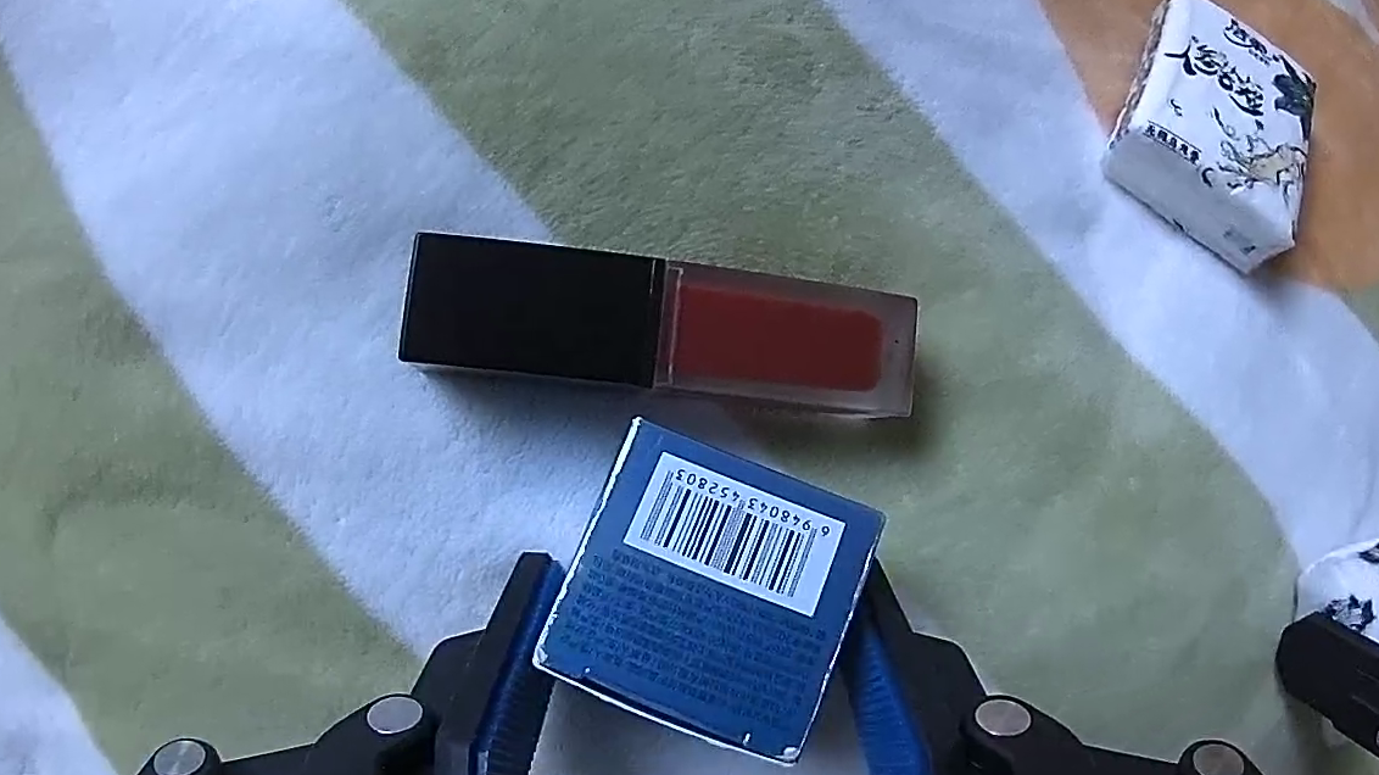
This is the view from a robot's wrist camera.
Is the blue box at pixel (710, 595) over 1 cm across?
Yep
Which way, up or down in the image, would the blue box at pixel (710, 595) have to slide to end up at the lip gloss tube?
Up
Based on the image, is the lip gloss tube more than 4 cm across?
Nope
